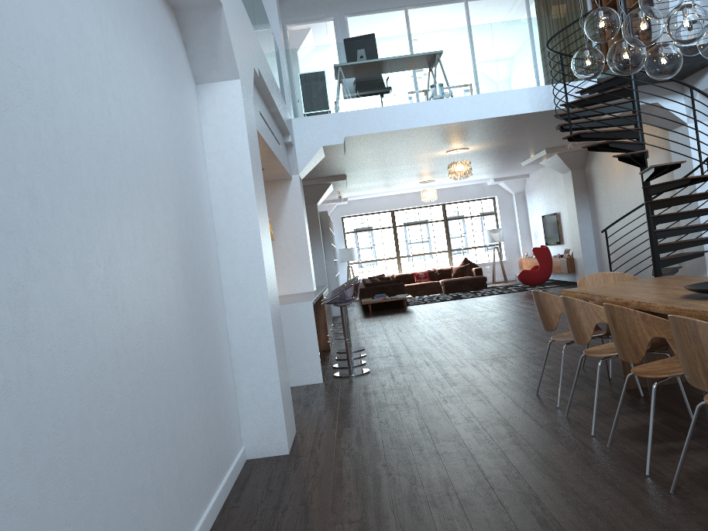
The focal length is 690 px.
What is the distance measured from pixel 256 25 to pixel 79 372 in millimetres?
5403

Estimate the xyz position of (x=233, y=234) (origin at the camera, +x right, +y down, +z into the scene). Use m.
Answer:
(-0.81, -0.21, 4.61)

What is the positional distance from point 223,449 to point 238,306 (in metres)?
0.99

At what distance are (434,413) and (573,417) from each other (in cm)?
106

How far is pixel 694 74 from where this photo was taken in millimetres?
9446

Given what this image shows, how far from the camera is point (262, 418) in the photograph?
4618 millimetres

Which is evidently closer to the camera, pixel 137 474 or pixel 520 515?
pixel 137 474

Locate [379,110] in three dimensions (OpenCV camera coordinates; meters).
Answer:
(0.36, -2.22, 9.79)

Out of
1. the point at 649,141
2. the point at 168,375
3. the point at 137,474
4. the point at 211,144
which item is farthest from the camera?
the point at 649,141

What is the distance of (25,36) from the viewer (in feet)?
6.73

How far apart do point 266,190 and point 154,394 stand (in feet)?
23.4

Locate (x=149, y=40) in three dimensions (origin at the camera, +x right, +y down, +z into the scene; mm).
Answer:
(-1052, -1160, 3522)

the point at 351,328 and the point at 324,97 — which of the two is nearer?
the point at 324,97

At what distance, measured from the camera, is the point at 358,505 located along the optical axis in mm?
3491

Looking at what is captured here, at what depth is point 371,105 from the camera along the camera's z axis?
984cm

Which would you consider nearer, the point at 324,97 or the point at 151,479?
the point at 151,479

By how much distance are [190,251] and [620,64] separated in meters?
2.91

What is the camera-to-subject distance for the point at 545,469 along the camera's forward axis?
3.67 m

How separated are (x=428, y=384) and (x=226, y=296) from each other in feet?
8.27

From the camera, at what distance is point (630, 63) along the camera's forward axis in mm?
4319

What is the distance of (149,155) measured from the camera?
3245 mm

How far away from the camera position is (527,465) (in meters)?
3.77

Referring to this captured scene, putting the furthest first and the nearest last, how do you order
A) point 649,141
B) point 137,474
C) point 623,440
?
point 649,141, point 623,440, point 137,474
